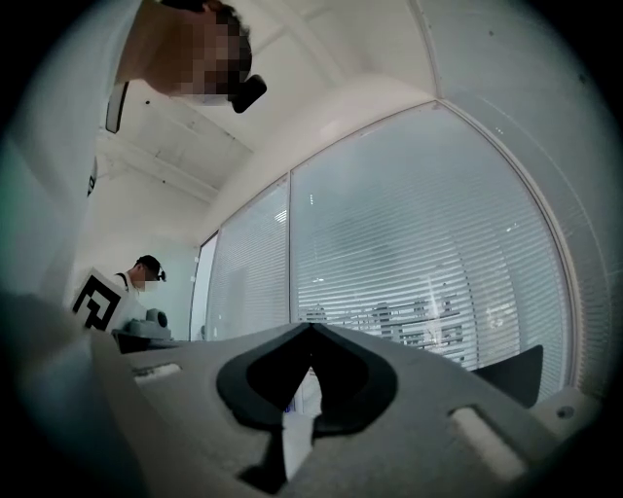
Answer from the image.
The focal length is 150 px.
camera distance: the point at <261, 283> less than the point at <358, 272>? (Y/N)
N
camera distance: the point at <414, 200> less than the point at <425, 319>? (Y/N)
N
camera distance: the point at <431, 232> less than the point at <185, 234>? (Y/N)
Y
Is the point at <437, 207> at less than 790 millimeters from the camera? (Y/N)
Y
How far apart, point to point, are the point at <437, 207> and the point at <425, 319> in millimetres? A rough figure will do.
around 400 millimeters
